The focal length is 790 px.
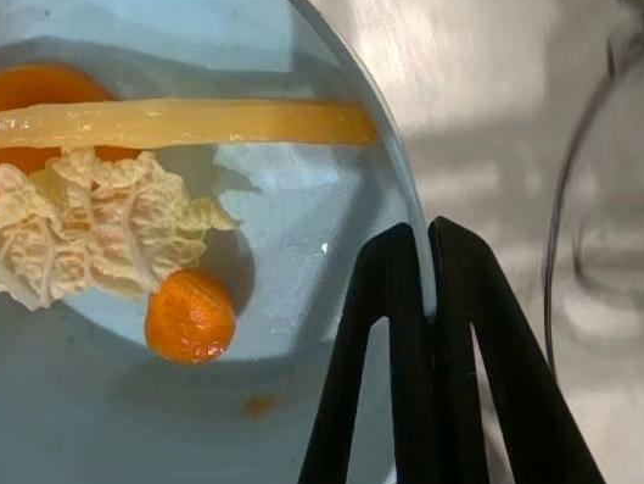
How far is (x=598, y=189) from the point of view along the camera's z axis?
0.630 metres

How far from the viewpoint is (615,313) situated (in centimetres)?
70.4

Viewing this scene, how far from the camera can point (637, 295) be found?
691 mm

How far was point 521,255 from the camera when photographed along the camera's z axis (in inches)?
26.36

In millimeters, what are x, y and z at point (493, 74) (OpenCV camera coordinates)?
(126, -123, 582)

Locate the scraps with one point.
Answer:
(89, 205)

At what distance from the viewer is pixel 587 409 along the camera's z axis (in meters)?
0.779

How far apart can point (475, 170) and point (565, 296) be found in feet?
0.521

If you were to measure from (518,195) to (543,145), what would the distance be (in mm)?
48

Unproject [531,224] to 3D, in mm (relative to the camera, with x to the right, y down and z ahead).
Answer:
(175, -14, 655)

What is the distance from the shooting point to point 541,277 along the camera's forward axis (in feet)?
2.244

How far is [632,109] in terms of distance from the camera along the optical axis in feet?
1.930

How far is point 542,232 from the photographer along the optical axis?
2.156 ft
